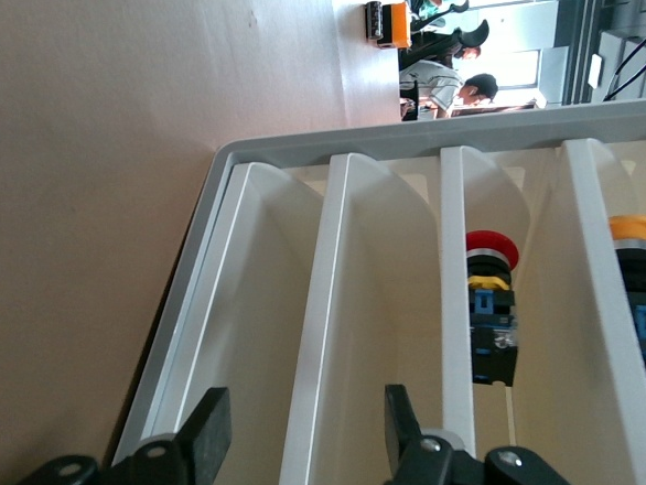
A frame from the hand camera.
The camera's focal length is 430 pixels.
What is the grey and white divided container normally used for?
It is used for storing and sorting small parts in separate compartments.
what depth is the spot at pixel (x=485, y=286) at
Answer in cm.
21
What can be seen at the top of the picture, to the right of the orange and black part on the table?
People
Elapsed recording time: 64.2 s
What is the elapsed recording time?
64.2 s
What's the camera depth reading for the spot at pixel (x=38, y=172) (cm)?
17
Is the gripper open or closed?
Open
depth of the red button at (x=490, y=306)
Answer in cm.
20
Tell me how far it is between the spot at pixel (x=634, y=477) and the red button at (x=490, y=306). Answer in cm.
8
